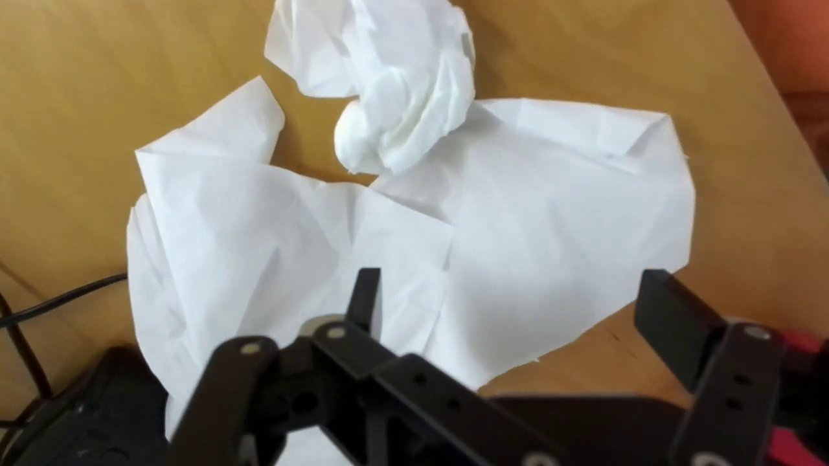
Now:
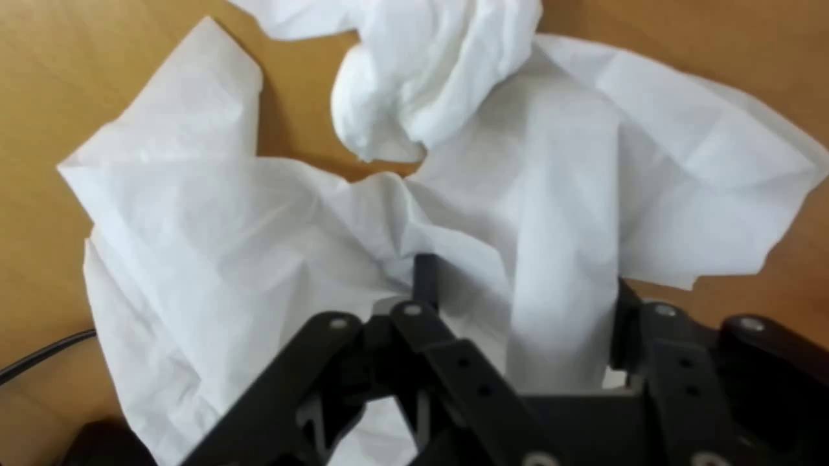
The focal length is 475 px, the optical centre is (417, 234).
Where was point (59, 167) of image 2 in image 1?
[136, 151]
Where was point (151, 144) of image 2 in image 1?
[206, 148]
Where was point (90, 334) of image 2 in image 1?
[124, 277]
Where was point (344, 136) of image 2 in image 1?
[342, 158]
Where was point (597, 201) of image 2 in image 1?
[502, 225]
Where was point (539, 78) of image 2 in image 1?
[473, 135]
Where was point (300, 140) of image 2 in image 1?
[309, 156]
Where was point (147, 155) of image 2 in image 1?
[203, 155]
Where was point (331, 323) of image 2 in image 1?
on the gripper
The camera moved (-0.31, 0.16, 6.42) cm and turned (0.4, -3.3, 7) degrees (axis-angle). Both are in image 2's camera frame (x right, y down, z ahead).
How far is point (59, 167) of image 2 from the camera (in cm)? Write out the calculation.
Same point in image 1: (136, 151)
Lens distortion: small
Without the rotation = (136, 151) rotated by (-0.4, 3.3, -7) degrees = (164, 189)
Disparity in x = 164 - 59 = 105 px
Pixels from centre = 164 - 417 = -253 px
Depth = (focal length * move right - pixels from centre * move ahead) / disparity = (475 * (-0.31) - (-253) * 6.42) / 105 = (-147.25 - (-1624.26)) / 105 = 1477.01 / 105 = 14.1 cm
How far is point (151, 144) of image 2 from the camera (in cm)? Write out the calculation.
Same point in image 1: (206, 148)
Lens distortion: small
Without the rotation = (206, 148) rotated by (-0.4, 3.3, -7) degrees = (230, 177)
Disparity in x = 230 - 151 = 79 px
Pixels from centre = 230 - 417 = -187 px
Depth = (focal length * move right - pixels from centre * move ahead) / disparity = (475 * (-0.31) - (-187) * 6.42) / 79 = (-147.25 - (-1200.54)) / 79 = 1053.29 / 79 = 13.3 cm
